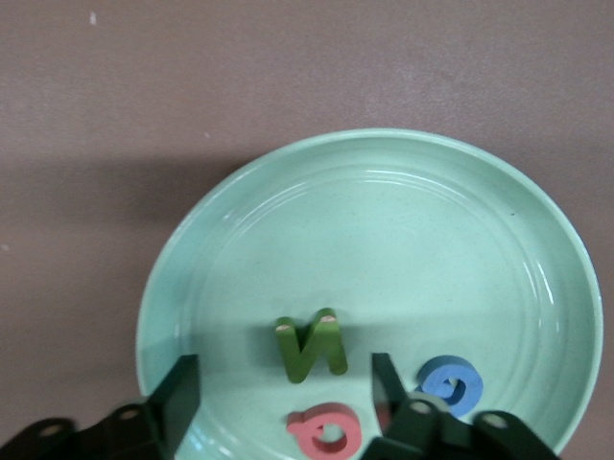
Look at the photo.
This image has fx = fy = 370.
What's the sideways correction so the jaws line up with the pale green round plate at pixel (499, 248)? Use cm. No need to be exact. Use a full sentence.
The off-center distance of the pale green round plate at pixel (499, 248) from the gripper centerline is 10 cm right.
